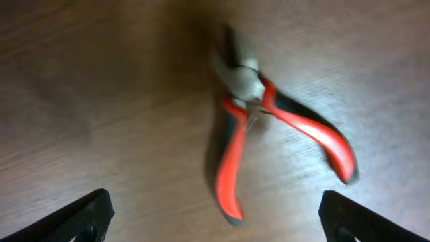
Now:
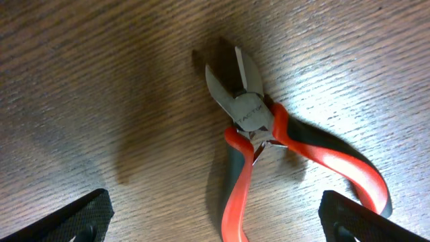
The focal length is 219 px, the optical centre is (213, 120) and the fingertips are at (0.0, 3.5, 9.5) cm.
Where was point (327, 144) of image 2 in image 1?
[308, 115]
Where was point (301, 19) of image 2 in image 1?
[288, 12]
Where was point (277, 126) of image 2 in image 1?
[267, 98]
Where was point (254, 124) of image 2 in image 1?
[249, 94]
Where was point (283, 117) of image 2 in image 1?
[272, 90]
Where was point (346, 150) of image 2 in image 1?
[324, 122]
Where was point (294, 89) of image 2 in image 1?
[281, 69]
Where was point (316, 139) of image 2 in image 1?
[300, 111]
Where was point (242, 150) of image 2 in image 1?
[238, 118]
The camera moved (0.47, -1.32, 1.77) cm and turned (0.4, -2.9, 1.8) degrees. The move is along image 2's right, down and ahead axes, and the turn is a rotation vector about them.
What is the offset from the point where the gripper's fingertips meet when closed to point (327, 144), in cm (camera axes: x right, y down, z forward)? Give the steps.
Same point in image 1: (308, 115)
Lens distortion: small
Without the rotation = (308, 115) rotated by (-0.4, 2.9, -1.8) degrees = (321, 113)
Disparity in y = 113 - 144 = -31 px
Pixels from centre = 113 - 120 = -7 px
Depth = (focal length × move down - pixels from centre × move ahead) / disparity = (219 × (-1.32) - (-7) × 1.77) / (-31) = (-289.08 - (-12.39)) / (-31) = -276.69 / (-31) = 8.9 cm
Right of the camera = (x - centre x) × depth / focal length = (327 - 213) × 8.9 / 219 = 4.6 cm
Down from the camera = (y - centre y) × depth / focal length = (144 - 120) × 8.9 / 219 = 1.0 cm
From the fingertips = (right, down, depth) - fingertips = (4.6, 1.0, 8.9) - (0.0, 3.5, 9.5) = (4.6, -2.5, -0.6) cm
Between the fingers? no
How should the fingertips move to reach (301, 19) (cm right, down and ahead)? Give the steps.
Same point in image 1: (288, 12)
Lens distortion: small, but there's too little parallax to triangulate reliably
Estimated depth ≈ 7.5 cm
Right of the camera = (x - centre x) × depth / focal length = (301 - 213) × 7.5 / 219 = 3.0 cm
Down from the camera = (y - centre y) × depth / focal length = (19 - 120) × 7.5 / 219 = -3.5 cm
From the fingertips = (right, down, depth) - fingertips = (3.0, -3.5, 7.5) - (0.0, 3.5, 9.5) = (3.0, -7.0, -2.0) cm
Between the fingers? no
